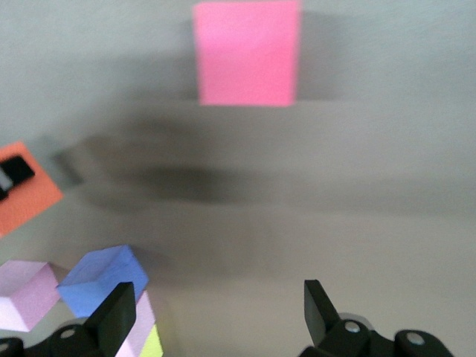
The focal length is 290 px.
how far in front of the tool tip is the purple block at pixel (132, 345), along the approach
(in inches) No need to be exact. Approximately 7 inches.
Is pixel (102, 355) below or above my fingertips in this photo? Pixel (102, 355) appears below the fingertips in the photo.
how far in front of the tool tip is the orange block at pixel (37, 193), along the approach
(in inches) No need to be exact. Approximately 4 inches.
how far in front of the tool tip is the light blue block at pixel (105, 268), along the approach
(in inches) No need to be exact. Approximately 5 inches.
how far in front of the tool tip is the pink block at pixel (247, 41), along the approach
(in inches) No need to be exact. Approximately 1 inch.
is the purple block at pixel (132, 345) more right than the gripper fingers No
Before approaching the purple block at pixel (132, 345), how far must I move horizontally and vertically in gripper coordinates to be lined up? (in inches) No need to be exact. It's 5 inches left and 6 inches down.
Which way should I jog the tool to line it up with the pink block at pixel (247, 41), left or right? For the pink block at pixel (247, 41), it's right.
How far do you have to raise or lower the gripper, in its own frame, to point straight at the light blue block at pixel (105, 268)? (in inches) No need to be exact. Move 2 inches down.
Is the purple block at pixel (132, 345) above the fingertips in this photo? No.
